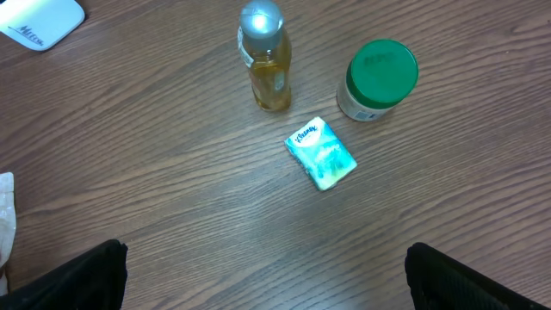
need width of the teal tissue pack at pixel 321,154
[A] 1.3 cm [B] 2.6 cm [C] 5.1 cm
C
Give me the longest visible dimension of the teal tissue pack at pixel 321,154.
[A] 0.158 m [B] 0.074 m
B
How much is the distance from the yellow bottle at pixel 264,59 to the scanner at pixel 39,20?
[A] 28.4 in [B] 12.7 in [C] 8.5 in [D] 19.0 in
B
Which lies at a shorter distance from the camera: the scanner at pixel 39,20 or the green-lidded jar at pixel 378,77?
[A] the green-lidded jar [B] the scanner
A
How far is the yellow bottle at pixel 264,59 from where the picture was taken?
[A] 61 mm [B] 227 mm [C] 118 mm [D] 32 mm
B
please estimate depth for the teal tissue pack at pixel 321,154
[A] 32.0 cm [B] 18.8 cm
A
